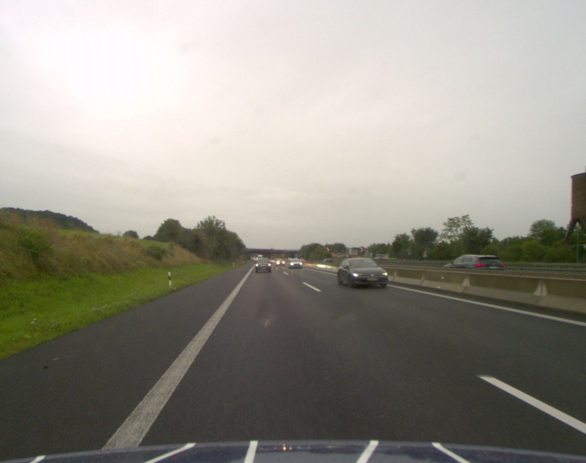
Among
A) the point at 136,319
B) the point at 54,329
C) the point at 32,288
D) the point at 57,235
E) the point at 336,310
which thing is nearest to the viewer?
the point at 54,329

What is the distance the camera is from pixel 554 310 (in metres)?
9.82

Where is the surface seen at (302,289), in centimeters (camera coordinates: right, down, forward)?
(38, 299, 1805)

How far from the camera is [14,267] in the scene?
12177mm

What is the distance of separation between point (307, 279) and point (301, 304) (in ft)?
42.1

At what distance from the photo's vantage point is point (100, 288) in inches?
627

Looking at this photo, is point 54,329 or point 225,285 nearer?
point 54,329

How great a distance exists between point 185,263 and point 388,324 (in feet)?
115

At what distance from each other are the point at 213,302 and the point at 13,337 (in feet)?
22.4

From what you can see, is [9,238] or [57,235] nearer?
[9,238]

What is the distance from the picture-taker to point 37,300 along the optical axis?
11.3 meters

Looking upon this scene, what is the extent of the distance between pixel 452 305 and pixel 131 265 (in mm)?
19758

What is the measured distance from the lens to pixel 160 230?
168ft

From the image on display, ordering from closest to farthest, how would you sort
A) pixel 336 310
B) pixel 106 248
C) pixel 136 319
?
pixel 136 319, pixel 336 310, pixel 106 248

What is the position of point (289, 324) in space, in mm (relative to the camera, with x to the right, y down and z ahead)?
(-151, 2336, 8798)

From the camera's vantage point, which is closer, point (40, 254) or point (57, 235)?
point (40, 254)

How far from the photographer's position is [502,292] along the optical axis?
11.9m

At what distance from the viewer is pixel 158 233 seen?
59022mm

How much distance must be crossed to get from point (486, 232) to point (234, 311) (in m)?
73.2

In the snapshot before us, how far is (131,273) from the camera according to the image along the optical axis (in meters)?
22.2

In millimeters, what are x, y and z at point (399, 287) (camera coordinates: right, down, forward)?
(5128, 2839, 18217)

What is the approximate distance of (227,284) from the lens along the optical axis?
22.7 m

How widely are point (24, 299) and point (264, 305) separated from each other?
8.09 meters
